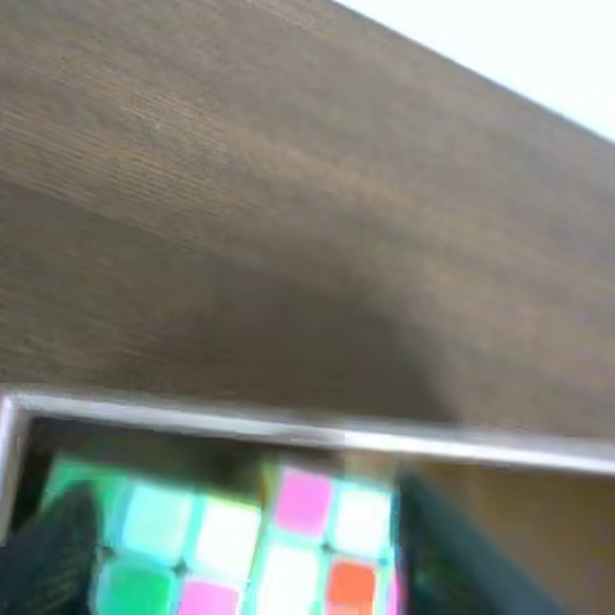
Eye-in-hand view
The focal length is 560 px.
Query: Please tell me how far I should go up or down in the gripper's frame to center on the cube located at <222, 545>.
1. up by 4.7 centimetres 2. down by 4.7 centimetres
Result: 2.
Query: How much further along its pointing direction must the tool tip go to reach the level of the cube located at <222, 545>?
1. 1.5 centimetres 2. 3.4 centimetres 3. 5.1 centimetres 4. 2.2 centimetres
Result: 2.
